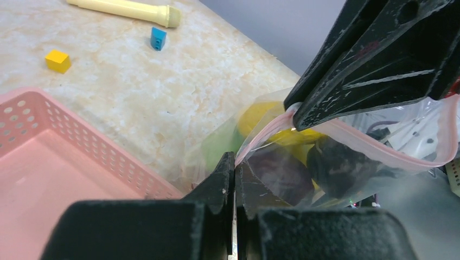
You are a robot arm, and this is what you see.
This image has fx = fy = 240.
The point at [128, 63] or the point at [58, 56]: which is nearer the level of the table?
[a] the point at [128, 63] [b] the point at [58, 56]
a

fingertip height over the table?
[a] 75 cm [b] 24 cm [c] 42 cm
b

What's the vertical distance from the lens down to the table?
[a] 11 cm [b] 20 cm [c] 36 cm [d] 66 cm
c

